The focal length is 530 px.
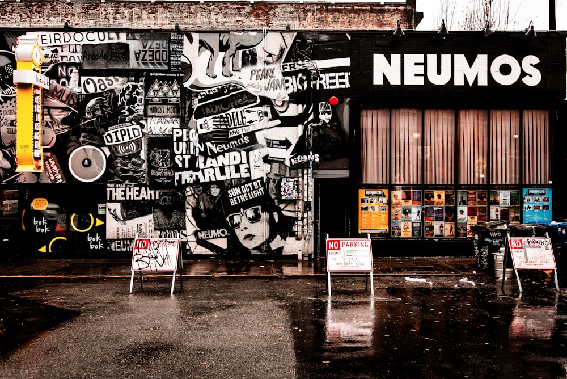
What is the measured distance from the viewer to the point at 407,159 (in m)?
17.6

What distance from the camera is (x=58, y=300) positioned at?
10844mm

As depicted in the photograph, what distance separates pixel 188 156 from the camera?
17312mm

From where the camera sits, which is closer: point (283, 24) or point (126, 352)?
point (126, 352)

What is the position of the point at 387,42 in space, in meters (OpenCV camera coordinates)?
(3.43, -4.86, 17.41)

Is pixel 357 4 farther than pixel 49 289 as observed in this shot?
Yes

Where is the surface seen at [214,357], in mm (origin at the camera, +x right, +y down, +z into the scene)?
(-927, 2237, 7039)

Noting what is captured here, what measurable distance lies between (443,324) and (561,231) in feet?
24.4

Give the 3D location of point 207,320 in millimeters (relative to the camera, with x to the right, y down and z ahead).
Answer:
(-1314, 2262, 9086)

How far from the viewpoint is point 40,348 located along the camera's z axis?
24.4 ft

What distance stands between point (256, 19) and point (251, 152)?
46.1ft

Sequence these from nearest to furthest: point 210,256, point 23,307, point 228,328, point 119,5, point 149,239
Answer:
point 228,328 < point 23,307 < point 149,239 < point 210,256 < point 119,5

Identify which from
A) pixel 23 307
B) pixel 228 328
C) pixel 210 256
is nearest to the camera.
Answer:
pixel 228 328

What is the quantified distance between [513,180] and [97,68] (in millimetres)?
14294

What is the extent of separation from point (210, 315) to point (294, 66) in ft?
33.4

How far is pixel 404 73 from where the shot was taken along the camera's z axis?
57.1ft

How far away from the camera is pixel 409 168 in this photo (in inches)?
694

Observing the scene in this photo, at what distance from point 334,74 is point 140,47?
6427mm

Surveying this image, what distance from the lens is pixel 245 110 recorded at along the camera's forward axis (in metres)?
17.3

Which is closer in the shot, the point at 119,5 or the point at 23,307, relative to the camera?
the point at 23,307

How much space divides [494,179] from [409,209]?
3.03 m

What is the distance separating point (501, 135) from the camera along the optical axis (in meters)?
17.8

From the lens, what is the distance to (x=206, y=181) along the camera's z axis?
17.3 m
